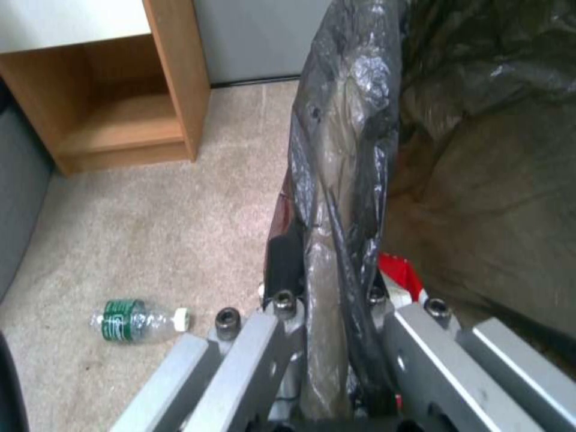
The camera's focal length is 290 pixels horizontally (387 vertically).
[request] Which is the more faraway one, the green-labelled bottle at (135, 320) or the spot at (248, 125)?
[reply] spot at (248, 125)
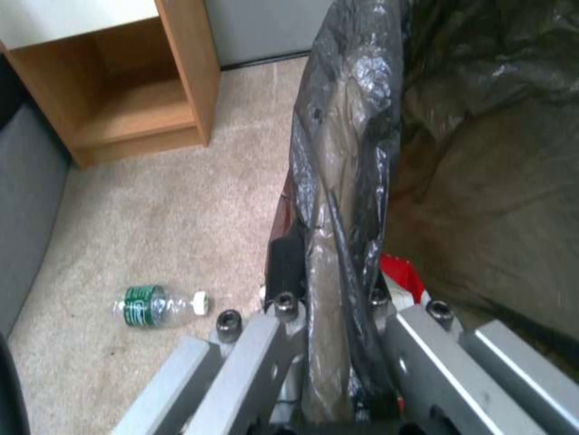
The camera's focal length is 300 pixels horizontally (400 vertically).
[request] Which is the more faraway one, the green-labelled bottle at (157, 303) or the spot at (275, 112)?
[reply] spot at (275, 112)
